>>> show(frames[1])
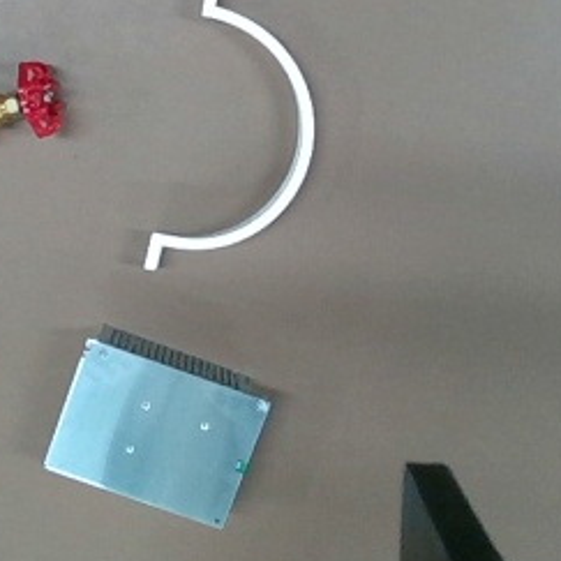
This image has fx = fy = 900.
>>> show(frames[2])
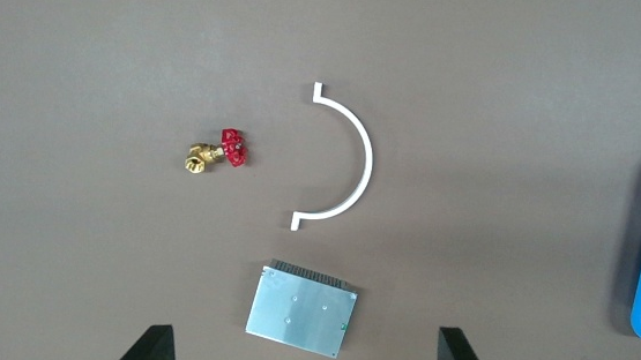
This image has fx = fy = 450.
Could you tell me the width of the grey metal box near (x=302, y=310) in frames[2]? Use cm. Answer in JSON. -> {"value_cm": 13.2}
